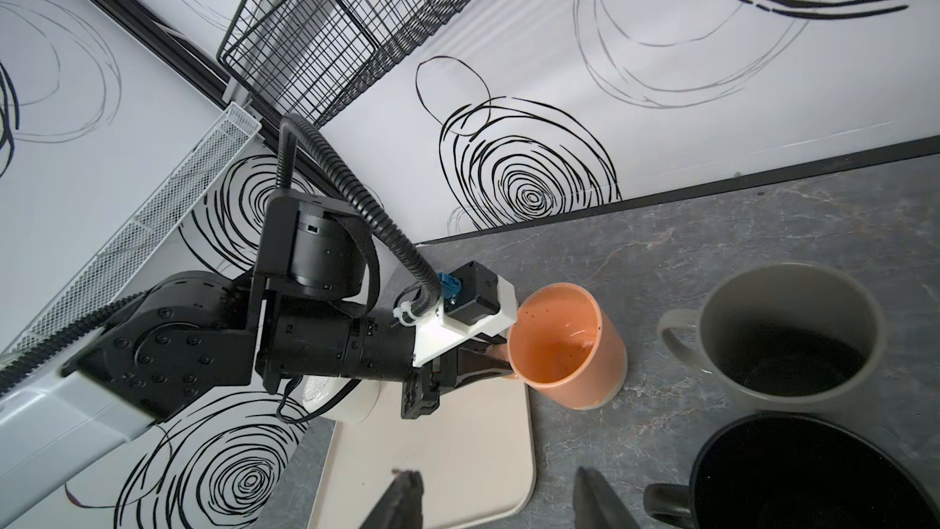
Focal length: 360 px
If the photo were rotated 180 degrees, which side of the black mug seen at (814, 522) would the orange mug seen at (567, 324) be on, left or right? right
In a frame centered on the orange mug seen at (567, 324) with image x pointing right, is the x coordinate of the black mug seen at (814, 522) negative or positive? positive
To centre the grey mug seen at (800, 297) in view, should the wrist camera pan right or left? right
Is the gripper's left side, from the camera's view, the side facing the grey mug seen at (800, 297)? no
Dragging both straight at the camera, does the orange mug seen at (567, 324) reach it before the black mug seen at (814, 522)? no
